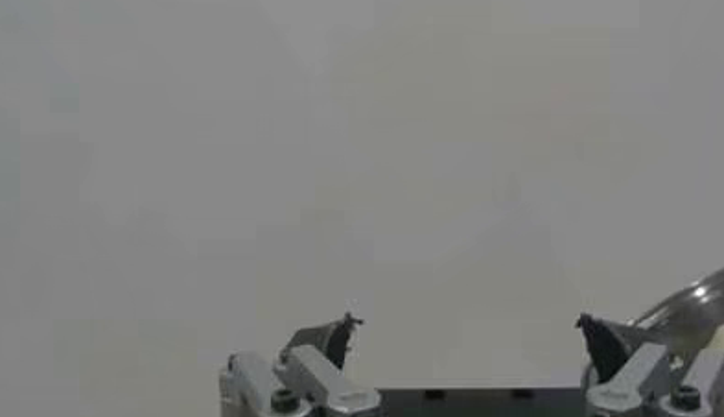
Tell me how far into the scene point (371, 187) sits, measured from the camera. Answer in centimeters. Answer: Somewhere near 66.9 cm.
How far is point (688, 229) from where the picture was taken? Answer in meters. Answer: 0.668 m from the camera.
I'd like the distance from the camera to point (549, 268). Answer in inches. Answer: Looks like 26.1 in.
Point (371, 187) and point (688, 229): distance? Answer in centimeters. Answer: 37.3 cm or so.
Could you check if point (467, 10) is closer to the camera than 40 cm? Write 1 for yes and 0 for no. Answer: 0
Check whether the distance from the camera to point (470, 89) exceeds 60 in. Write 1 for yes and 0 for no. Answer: 0
